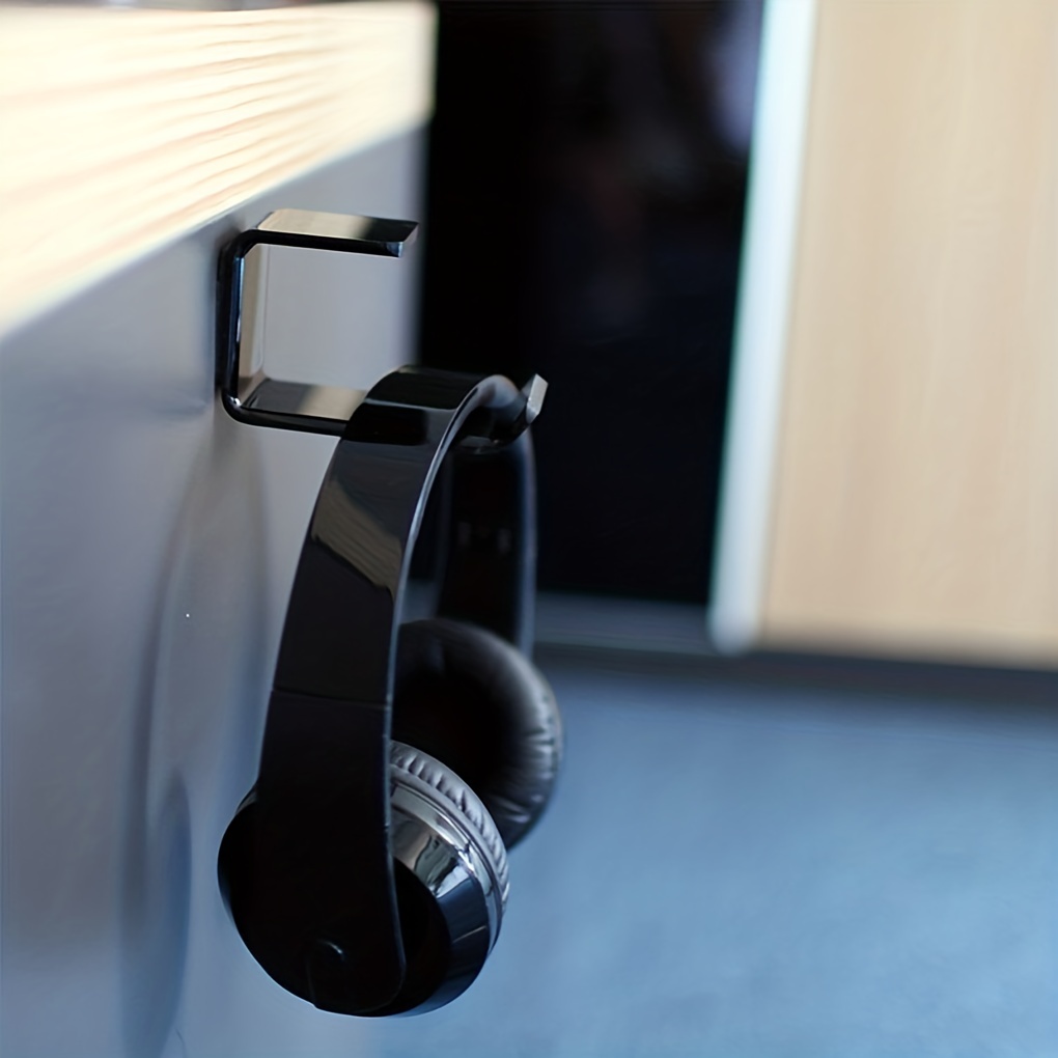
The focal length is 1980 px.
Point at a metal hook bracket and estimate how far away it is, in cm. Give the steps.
Location: (245, 330)
Edges: (253, 425), (323, 214)
Span in pixels = √((323 − 253)² + (425 − 214)²) = 222 px
True span ≈ 6.2 cm
Depth = focal length × true span ÷ span in pixels = 1980 × 6.2 ÷ 222 = 55.3 cm
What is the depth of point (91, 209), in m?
0.449
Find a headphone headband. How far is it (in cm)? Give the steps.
Location: (360, 665)
Edges: (285, 987), (450, 373)
Span in pixels = √((450 − 285)² + (987 − 373)²) = 636 px
True span ≈ 16.4 cm
Depth = focal length × true span ÷ span in pixels = 1980 × 16.4 ÷ 636 = 51.1 cm
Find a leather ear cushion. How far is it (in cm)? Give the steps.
Location: (479, 718)
Edges: (416, 622), (543, 808)
Span in pixels = √((543 − 416)² + (808 − 622)²) = 225 px
True span ≈ 8.0 cm
Depth = focal length × true span ÷ span in pixels = 1980 × 8.0 ÷ 225 = 70.4 cm
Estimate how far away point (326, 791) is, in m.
0.506
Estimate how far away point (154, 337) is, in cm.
49.0
